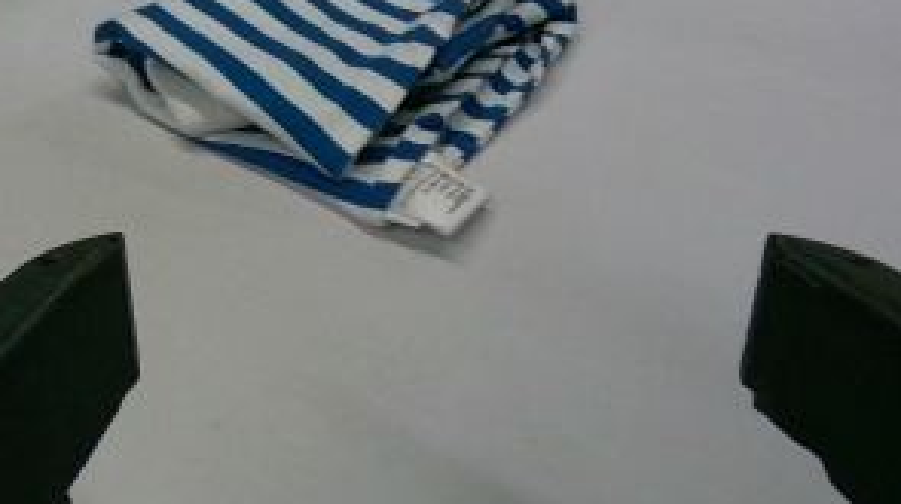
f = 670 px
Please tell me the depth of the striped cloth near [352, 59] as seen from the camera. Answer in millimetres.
The striped cloth near [352, 59] sits about 233 mm away.
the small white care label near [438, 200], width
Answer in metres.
About 0.021 m.
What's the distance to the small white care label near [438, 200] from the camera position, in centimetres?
About 19.8 cm.
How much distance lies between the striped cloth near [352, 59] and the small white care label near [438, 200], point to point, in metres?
Roughly 0.067 m in a straight line.
